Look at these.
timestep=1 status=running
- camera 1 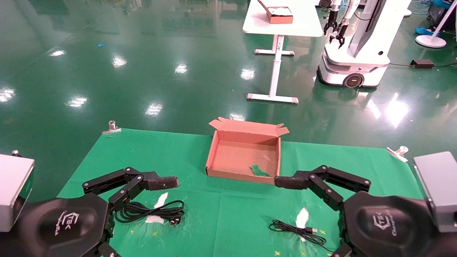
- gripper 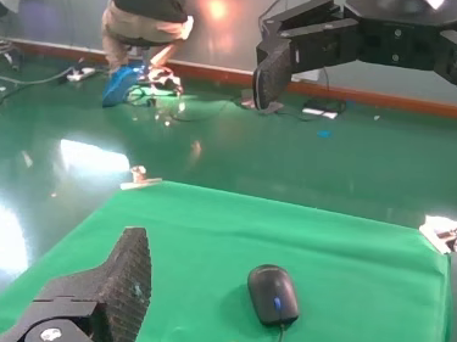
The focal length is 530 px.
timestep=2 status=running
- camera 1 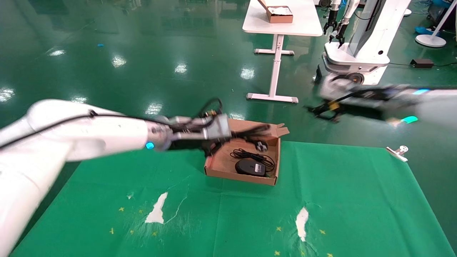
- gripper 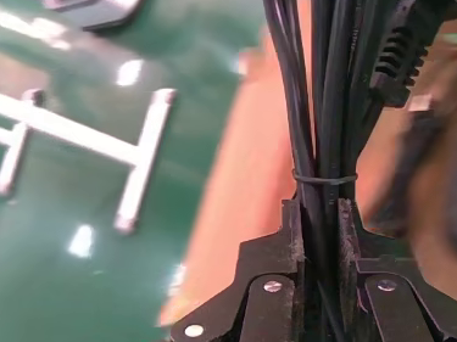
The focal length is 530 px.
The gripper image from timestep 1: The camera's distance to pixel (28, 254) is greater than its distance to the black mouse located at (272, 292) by 138 cm.
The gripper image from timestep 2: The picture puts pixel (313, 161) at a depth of 15 cm.
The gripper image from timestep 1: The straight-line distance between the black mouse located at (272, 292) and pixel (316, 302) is 7 cm.
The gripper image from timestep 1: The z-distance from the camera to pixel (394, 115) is 307 cm.
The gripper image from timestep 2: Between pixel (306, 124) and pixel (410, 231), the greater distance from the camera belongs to pixel (410, 231).
